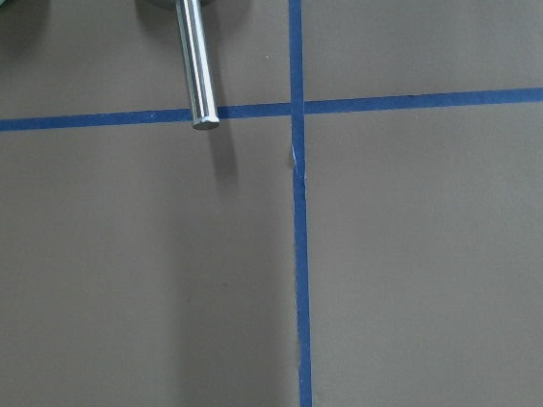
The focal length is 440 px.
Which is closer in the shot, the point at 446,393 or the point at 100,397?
the point at 446,393

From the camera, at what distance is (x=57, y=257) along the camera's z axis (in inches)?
15.04

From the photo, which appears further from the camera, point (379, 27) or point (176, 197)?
point (176, 197)

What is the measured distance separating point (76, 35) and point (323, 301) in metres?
0.30

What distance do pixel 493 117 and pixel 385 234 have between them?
0.385 feet

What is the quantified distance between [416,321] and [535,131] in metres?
0.17

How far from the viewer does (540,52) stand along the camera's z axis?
320 millimetres

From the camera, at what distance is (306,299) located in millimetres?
351

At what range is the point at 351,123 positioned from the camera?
342mm

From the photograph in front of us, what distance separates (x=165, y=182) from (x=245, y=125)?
80 millimetres

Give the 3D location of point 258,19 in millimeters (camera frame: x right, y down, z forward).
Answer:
(-10, -144, 349)

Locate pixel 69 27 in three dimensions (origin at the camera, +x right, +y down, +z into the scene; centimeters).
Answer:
(-16.7, -14.6, 37.3)

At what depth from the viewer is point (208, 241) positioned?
0.36m

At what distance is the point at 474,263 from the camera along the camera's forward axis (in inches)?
13.05

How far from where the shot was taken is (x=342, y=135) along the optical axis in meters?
0.34

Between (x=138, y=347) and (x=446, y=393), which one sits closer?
(x=446, y=393)

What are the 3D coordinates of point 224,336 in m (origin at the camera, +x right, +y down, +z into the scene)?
(-0.038, 0.108, 0.362)

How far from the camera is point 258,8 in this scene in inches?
13.74

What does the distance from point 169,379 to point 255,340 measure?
8.1 cm

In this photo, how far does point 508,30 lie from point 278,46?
0.561 ft

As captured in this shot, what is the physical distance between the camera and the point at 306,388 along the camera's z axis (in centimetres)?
35.4
